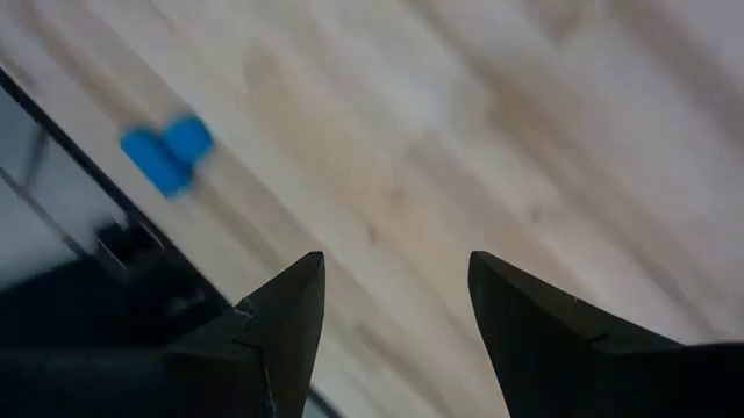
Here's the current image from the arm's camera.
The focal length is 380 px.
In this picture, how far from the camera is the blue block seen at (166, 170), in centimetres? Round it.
The blue block seen at (166, 170) sits about 33 cm away.
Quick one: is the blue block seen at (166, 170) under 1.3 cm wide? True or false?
false
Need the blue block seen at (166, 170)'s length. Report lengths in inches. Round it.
3 in, roughly.
